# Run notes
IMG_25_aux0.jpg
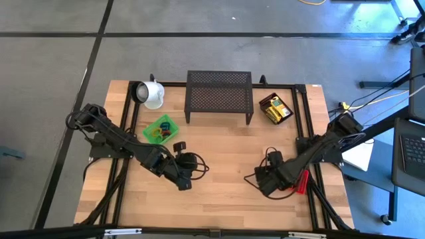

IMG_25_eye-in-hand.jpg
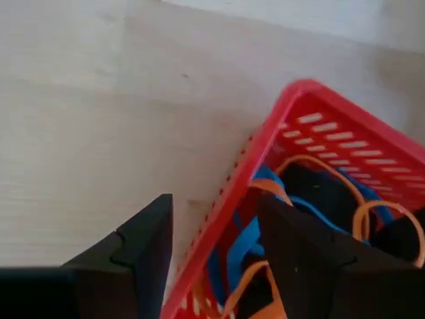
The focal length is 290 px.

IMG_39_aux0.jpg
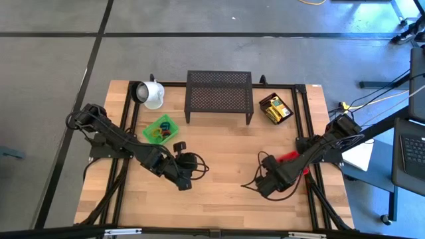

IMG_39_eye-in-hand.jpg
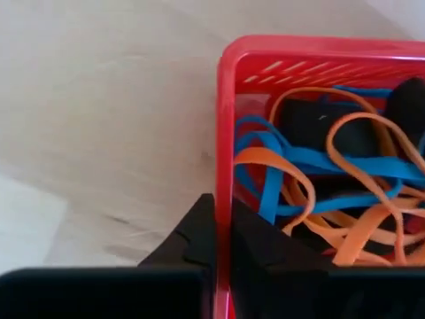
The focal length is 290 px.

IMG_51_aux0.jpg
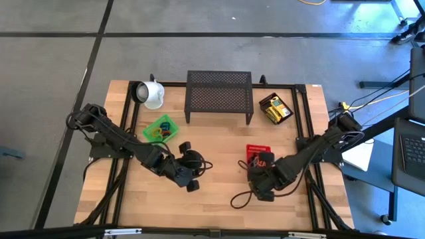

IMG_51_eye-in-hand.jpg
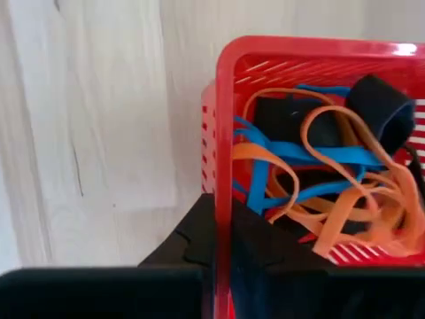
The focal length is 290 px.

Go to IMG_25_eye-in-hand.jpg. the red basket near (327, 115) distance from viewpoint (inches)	4.1
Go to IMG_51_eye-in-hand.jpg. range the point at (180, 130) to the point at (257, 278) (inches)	5.8
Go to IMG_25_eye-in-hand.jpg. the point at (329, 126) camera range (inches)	4.3
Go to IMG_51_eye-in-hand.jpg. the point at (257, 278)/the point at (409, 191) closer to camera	point at (257, 278)
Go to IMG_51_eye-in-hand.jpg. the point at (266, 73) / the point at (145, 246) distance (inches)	6.1
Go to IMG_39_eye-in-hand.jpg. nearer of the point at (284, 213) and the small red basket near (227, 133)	small red basket near (227, 133)
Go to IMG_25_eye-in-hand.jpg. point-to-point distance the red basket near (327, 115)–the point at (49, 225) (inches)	5.3
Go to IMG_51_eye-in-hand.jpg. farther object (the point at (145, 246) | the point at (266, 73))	point at (145, 246)
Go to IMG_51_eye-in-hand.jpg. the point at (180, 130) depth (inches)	7.9
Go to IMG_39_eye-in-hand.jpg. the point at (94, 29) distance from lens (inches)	4.3
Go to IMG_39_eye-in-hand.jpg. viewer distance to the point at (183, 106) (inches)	5.0
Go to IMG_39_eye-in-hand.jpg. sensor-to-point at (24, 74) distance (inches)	4.3
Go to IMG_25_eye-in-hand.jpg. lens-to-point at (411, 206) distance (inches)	5.6
